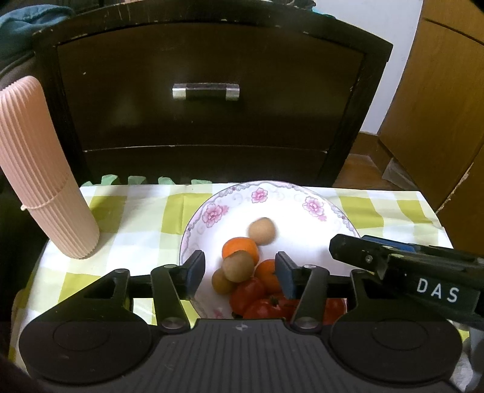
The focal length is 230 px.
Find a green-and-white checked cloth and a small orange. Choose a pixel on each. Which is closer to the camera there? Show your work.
Green-and-white checked cloth: pixel (142, 221), depth ≈ 24.2 cm
Small orange: pixel (239, 245), depth ≈ 19.8 cm
Depths: 19.8 < 24.2
Closer to the camera: small orange
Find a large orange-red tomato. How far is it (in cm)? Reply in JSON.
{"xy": [249, 291], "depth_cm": 16.5}
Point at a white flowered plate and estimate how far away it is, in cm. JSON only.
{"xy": [306, 221], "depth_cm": 25.0}
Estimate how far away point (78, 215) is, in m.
0.173
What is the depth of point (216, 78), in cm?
27.3
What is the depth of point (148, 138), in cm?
32.9
